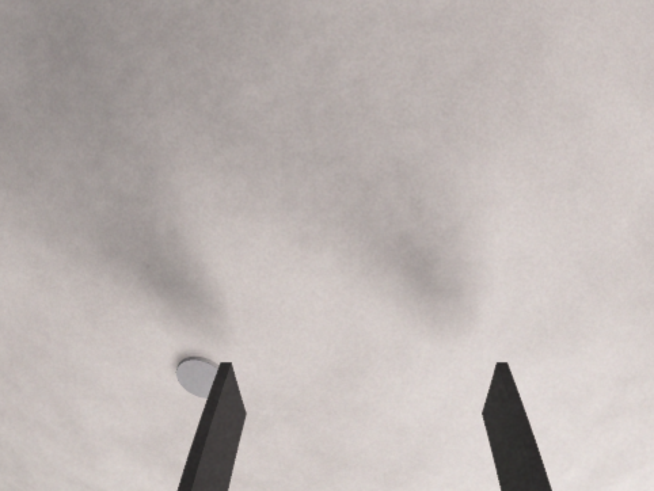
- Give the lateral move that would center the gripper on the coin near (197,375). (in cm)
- Left by 6.1 centimetres.
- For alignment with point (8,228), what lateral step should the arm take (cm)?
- Left by 12.4 centimetres.
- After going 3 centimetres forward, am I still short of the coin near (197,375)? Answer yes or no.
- No.
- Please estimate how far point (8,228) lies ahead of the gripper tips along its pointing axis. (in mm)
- 17 millimetres.
